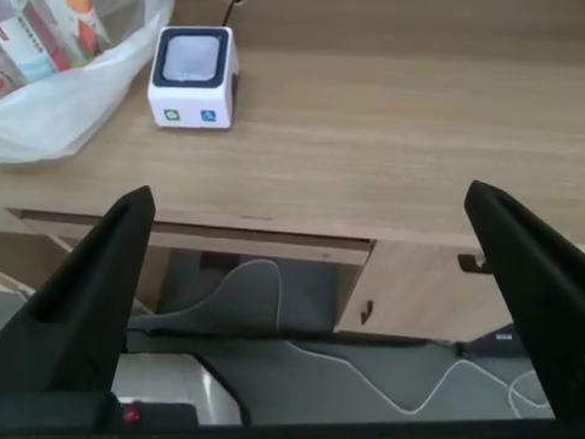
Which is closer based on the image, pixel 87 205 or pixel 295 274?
pixel 87 205

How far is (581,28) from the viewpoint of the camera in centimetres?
60.1

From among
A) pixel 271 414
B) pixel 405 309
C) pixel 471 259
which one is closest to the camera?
pixel 471 259

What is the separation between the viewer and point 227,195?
1.507 ft

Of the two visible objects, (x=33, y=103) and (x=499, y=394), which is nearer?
(x=33, y=103)

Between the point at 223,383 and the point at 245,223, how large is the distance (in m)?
0.567

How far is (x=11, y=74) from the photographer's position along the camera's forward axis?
513mm

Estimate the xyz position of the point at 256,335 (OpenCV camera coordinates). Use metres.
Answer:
(-0.099, 0.317, 1.086)

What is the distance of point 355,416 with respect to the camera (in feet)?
3.354

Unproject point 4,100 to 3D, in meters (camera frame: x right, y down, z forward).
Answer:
(-0.296, -0.122, 0.393)

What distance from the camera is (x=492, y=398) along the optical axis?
3.452ft

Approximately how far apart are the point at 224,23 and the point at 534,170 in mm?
471

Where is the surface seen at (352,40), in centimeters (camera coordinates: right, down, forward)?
(8.7, -26.1, 58.3)

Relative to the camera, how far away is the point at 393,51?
0.572 m

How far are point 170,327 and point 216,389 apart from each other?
31.9cm

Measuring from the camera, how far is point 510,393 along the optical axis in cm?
105.8

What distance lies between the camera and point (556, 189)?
0.471 metres

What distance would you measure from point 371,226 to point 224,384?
0.617 metres

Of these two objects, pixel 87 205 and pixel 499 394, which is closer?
pixel 87 205

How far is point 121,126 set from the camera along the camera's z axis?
0.507 metres

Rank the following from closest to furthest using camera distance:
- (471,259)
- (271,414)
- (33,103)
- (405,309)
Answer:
(33,103) < (471,259) < (405,309) < (271,414)

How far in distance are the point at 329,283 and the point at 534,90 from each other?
2.440 ft

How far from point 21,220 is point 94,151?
18.0cm
